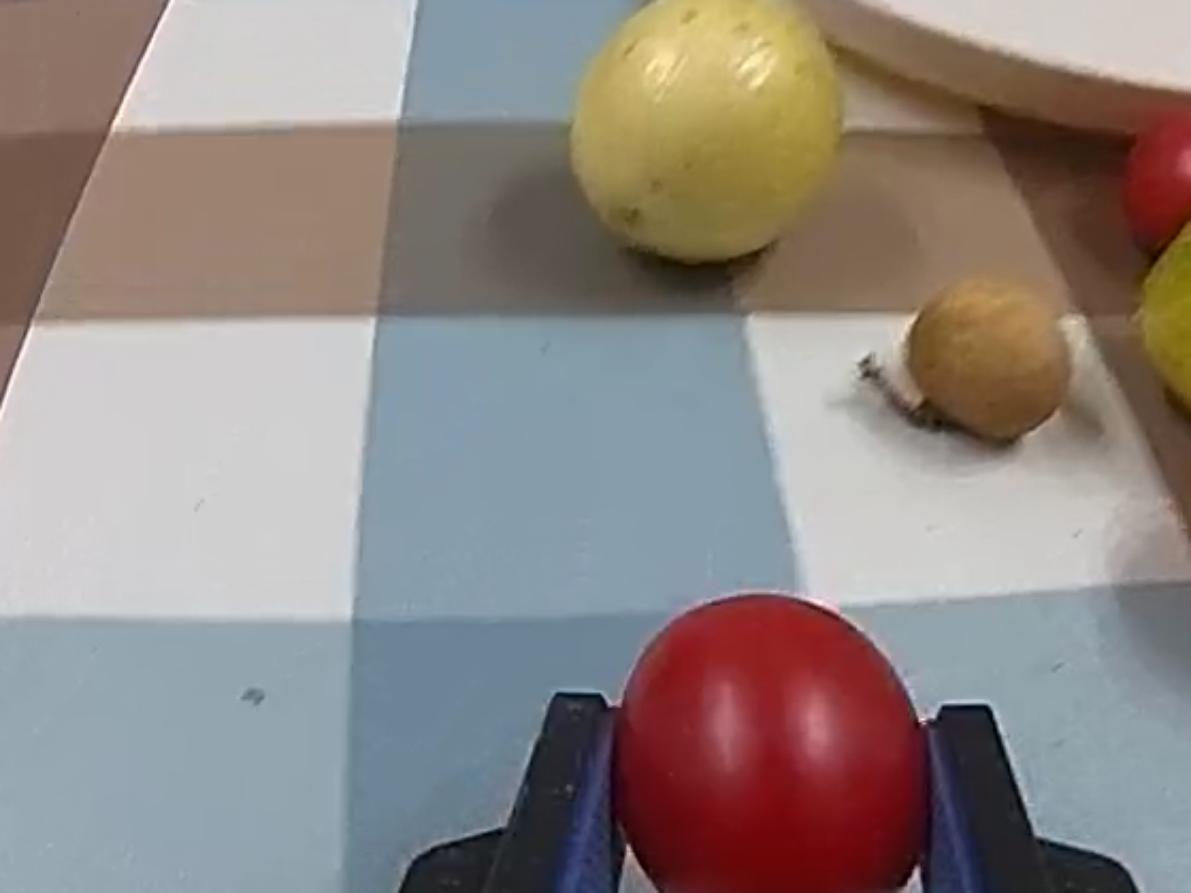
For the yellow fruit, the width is 59 millimetres.
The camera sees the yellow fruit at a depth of 250 millimetres.
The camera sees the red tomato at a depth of 112 millimetres.
